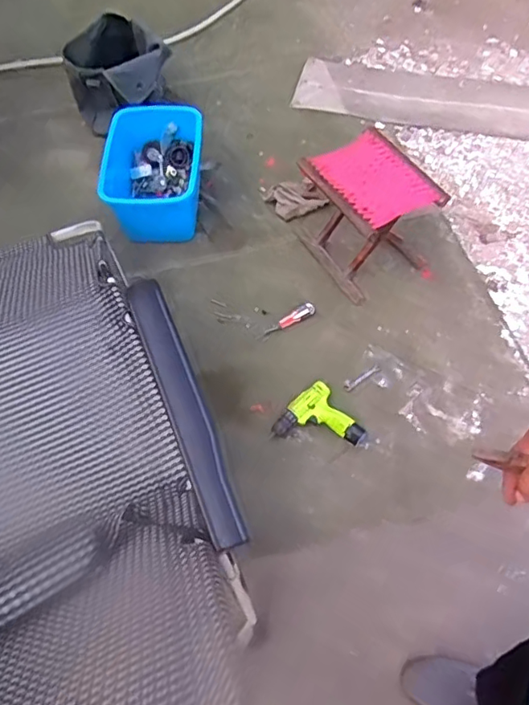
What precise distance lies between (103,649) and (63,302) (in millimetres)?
759

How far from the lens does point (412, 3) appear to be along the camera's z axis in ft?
6.896

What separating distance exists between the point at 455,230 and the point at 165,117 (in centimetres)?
92.4

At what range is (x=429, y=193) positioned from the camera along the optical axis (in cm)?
132.8

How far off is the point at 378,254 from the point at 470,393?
18.38 inches

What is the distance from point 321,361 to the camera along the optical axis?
4.895 ft

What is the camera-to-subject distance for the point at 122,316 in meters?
1.088

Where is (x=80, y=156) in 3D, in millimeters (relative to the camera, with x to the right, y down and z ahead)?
(-575, -613, 1712)

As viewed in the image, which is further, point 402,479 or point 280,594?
point 402,479

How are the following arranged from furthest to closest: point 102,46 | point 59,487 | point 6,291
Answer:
point 102,46 → point 6,291 → point 59,487

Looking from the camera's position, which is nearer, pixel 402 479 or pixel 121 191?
pixel 402 479

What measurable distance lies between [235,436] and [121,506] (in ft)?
1.302

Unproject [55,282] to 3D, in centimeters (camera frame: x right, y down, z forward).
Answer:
(-47.8, -16.1, 124.9)

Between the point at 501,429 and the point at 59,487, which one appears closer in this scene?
the point at 59,487

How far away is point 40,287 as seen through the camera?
1251 millimetres

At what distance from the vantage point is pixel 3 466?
1001 millimetres

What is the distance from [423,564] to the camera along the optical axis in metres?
1.190

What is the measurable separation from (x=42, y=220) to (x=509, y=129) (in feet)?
5.064

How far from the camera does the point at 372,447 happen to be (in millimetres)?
1300

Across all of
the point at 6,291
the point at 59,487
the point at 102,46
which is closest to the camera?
the point at 59,487

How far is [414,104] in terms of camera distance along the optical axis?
1837mm

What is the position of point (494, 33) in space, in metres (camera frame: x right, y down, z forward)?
(0.818, -1.139, 1.950)

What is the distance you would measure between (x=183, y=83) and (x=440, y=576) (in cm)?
179.1
